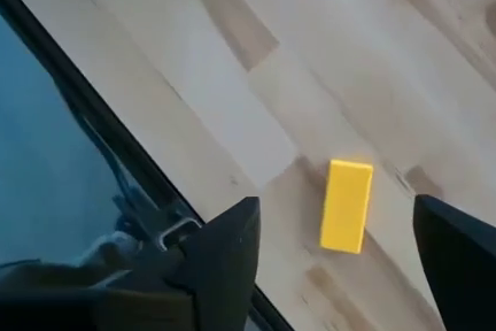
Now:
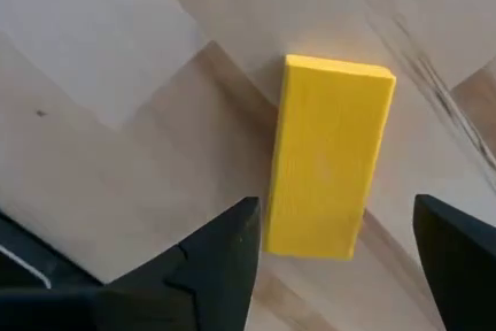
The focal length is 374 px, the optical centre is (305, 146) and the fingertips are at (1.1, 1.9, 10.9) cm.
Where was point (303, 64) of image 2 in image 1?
[337, 163]
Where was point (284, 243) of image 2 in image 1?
[327, 240]
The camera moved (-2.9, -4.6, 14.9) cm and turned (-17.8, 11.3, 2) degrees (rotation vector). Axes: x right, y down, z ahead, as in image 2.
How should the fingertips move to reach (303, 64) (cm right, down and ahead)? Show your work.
Match in image 1: (337, 163)
Lens distortion: small
With the camera's turn undone = (337, 163) rotated by (17.8, -11.3, -2) degrees = (261, 44)
Shift in x = 261 - 303 = -42 px
Pixels from centre = 261 - 305 = -44 px
Depth = (focal length * move right - pixels from centre * move ahead) / shift = (374 * (-2.9) - (-44) * 14.9) / (-42) = (-1084.6 - (-655.6)) / (-42) = -429 / (-42) = 10.2 cm
Right of the camera = (x - centre x) * depth / focal length = (303 - 305) * 10.2 / 374 = -0.1 cm
Down from the camera = (y - centre y) * depth / focal length = (64 - 146) * 10.2 / 374 = -2.2 cm
Offset = (right, down, depth) - fingertips = (-0.1, -2.2, 10.2) - (1.1, 1.9, 10.9) = (-1.2, -4.1, -0.7) cm
Between the fingers? no
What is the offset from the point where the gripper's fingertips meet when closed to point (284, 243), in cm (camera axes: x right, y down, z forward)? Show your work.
Match in image 1: (327, 240)
Lens distortion: small
With the camera's turn undone = (327, 240) rotated by (17.8, -11.3, -2) degrees = (254, 122)
Shift in y = 122 - 243 = -121 px
Pixels from centre = 122 - 146 = -24 px
Depth = (focal length * move down - pixels from centre * move ahead) / shift = (374 * (-4.6) - (-24) * 14.9) / (-121) = (-1720.4 - (-357.6)) / (-121) = -1362.8 / (-121) = 11.3 cm
Right of the camera = (x - centre x) * depth / focal length = (284 - 305) * 11.3 / 374 = -0.6 cm
Down from the camera = (y - centre y) * depth / focal length = (243 - 146) * 11.3 / 374 = 2.9 cm
Offset = (right, down, depth) - fingertips = (-0.6, 2.9, 11.3) - (1.1, 1.9, 10.9) = (-1.7, 1.0, 0.4) cm
Between the fingers? maybe
